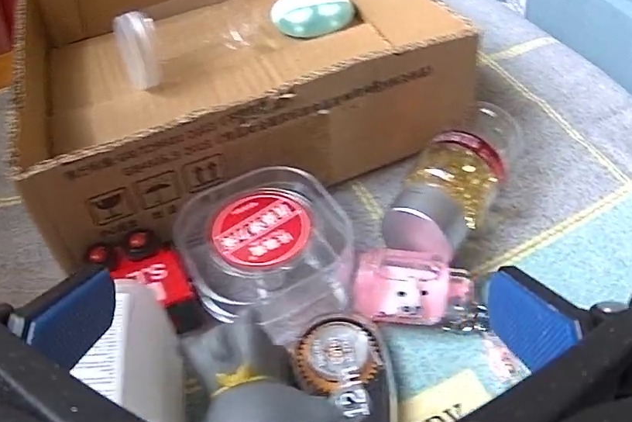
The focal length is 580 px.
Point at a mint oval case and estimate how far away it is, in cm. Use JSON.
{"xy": [313, 13], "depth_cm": 41.7}
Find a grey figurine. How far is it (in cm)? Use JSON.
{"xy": [243, 370], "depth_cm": 20.3}
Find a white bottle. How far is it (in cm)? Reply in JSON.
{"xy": [135, 351], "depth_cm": 18.8}
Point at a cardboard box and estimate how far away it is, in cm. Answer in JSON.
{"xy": [247, 133], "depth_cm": 27.3}
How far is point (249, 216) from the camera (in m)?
0.262
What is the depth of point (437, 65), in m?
0.301
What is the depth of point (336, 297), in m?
0.250
